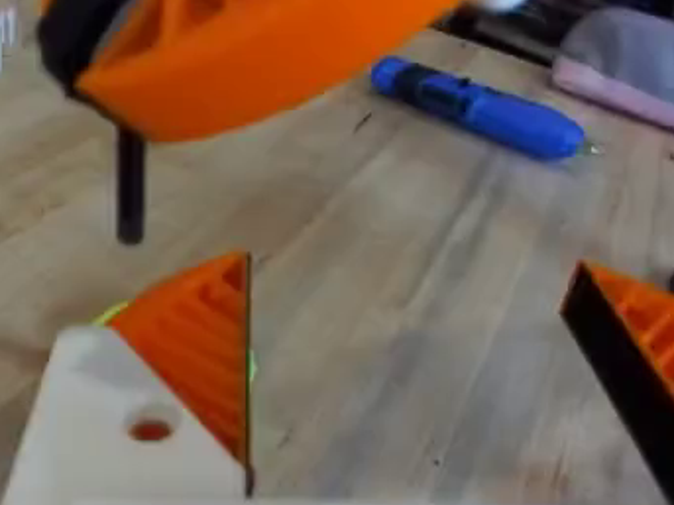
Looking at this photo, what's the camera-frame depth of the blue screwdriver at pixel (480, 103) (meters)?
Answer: 0.704 meters
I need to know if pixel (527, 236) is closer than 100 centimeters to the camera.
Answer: yes
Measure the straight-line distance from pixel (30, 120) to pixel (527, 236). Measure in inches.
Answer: 16.0 inches
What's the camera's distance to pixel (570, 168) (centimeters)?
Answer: 71.5 centimeters
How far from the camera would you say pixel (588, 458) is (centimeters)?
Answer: 40.8 centimeters
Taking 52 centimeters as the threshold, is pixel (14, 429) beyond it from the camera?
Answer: no
